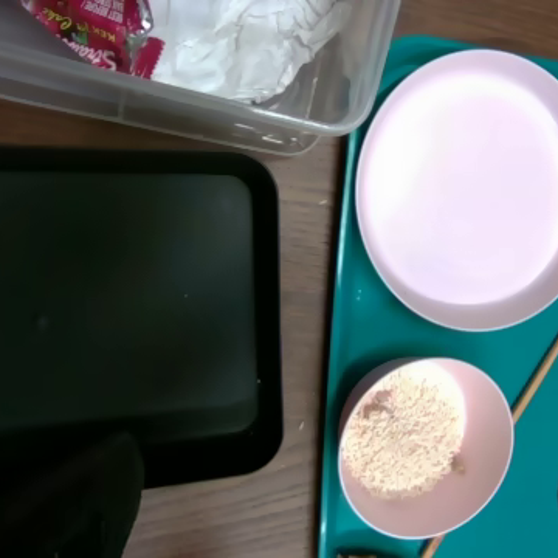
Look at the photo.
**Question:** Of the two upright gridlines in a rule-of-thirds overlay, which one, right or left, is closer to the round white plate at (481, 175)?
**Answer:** right

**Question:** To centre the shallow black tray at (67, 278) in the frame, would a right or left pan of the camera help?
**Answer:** left

